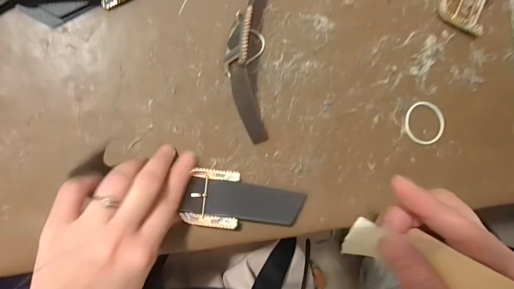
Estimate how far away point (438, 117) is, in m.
0.294
